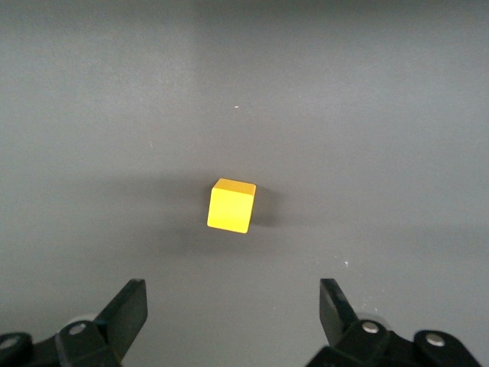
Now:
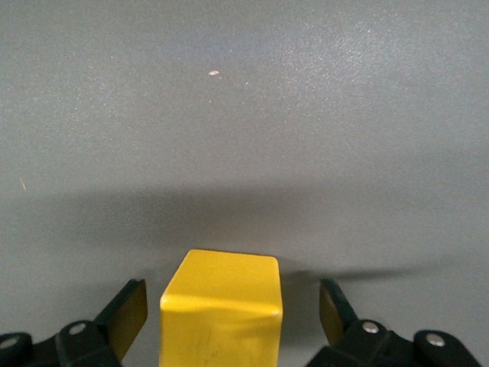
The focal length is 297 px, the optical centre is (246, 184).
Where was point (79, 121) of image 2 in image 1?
[177, 120]
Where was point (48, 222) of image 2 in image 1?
[159, 161]
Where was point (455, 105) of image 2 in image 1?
[330, 128]
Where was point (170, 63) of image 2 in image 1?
[217, 100]
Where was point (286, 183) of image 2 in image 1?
[260, 153]
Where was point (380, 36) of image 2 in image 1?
[301, 98]
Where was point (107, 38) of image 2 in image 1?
[192, 88]
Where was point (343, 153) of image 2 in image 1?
[283, 143]
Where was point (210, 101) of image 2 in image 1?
[231, 117]
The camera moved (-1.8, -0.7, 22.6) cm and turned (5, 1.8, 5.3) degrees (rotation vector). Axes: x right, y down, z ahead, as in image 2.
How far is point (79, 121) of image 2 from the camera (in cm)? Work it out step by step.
Same point in image 1: (177, 120)
Lens distortion: small
Corrected for the turn = (177, 120) rotated by (-5, -1.8, -5.3) degrees = (164, 153)
Shift in x = 164 - 79 = 85 px
Pixels from centre = 164 - 246 = -82 px
Depth = (focal length * move right - pixels from centre * move ahead) / shift = (297 * (-1.8) - (-82) * 22.6) / 85 = (-534.6 - (-1853.2)) / 85 = 1318.6 / 85 = 15.5 cm
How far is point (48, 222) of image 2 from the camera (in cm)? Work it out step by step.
Same point in image 1: (159, 161)
Lens distortion: small
Corrected for the turn = (159, 161) rotated by (-5, -1.8, -5.3) degrees = (148, 195)
Shift in x = 148 - 48 = 100 px
Pixels from centre = 148 - 246 = -98 px
Depth = (focal length * move right - pixels from centre * move ahead) / shift = (297 * (-1.8) - (-98) * 22.6) / 100 = (-534.6 - (-2214.8)) / 100 = 1680.2 / 100 = 16.8 cm
